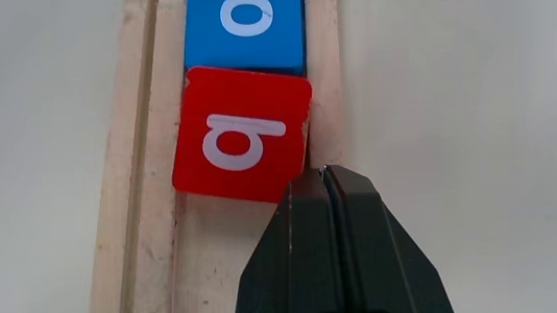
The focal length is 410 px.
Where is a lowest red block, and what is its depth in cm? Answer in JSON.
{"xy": [242, 128], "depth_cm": 10.0}
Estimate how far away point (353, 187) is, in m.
0.082
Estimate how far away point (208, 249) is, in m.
0.102
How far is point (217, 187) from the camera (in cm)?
10.0
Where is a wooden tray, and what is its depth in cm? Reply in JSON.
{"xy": [173, 251], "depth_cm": 10.2}
